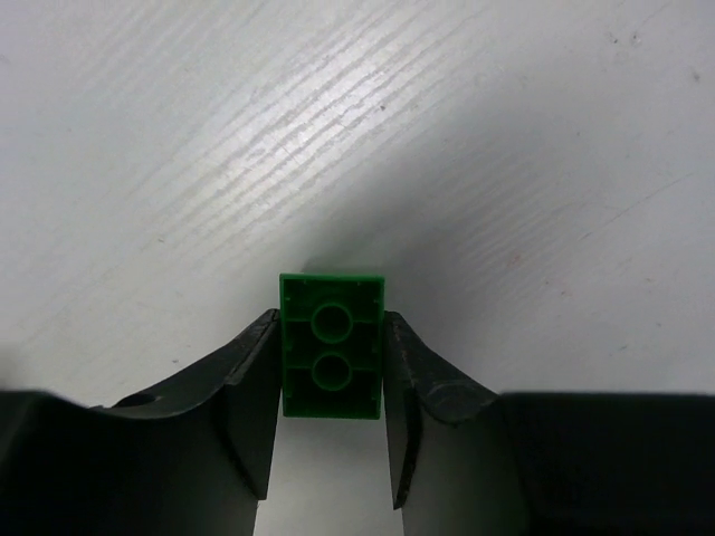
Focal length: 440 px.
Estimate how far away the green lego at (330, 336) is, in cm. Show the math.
Real size ≈ 4.5 cm
Opposite edges: (329, 416), (332, 275)
Apparent size = √((332 − 329)² + (416 − 275)²) = 141 px
Depth = focal length × real size ÷ apparent size = 440 × 4.5 ÷ 141 = 14.0 cm
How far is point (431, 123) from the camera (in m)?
0.140
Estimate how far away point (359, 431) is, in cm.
16.8
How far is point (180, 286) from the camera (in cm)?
15.6
